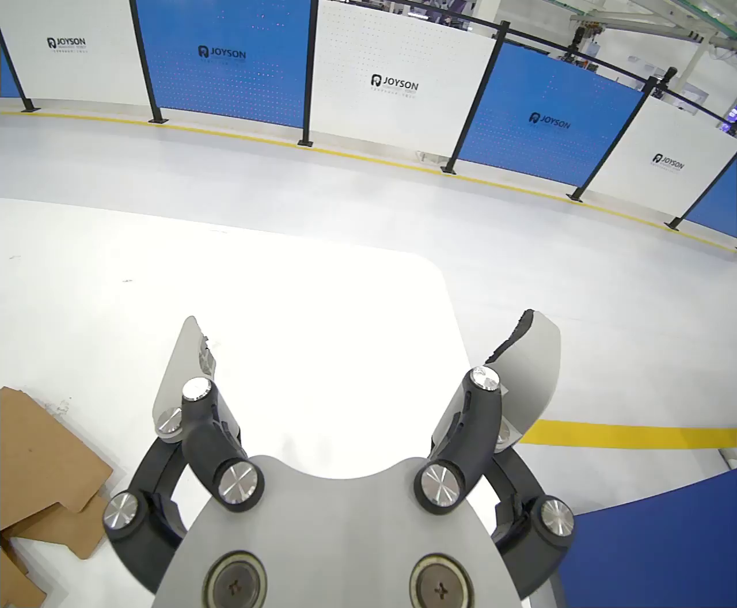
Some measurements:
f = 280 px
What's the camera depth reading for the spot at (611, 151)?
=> 7.8 feet
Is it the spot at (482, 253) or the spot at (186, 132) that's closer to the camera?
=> the spot at (482, 253)
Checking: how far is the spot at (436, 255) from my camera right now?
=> 5.6 feet
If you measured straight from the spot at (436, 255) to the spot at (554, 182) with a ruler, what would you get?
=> 6.6 feet
